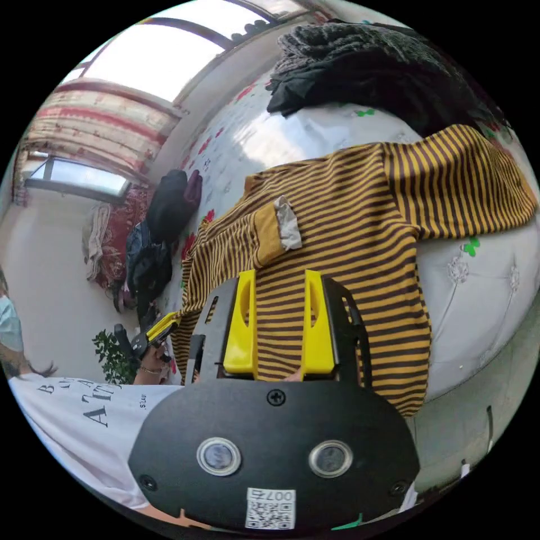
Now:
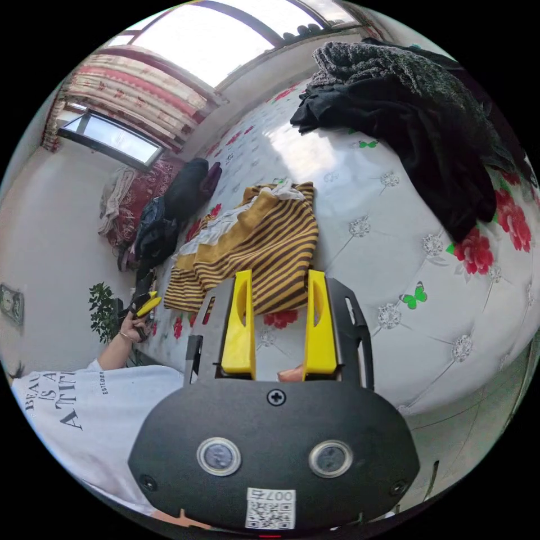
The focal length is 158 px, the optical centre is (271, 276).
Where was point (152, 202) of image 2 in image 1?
[134, 230]
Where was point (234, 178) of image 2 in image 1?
[220, 180]
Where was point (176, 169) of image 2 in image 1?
[151, 193]
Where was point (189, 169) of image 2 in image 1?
[167, 183]
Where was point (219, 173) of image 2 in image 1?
[200, 181]
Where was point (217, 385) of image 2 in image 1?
on the gripper
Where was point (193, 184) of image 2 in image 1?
[176, 197]
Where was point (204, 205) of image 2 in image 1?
[193, 217]
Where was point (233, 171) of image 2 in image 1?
[216, 174]
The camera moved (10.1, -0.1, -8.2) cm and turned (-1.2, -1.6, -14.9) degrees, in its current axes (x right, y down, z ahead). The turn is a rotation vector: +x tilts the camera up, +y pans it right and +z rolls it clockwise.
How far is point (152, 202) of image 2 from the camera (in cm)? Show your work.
In image 1: (134, 230)
Lens distortion: too large to triangulate
Estimated depth ≈ 93.6 cm
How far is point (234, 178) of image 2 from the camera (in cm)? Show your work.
In image 1: (220, 180)
Lens distortion: too large to triangulate
Estimated depth ≈ 74.3 cm
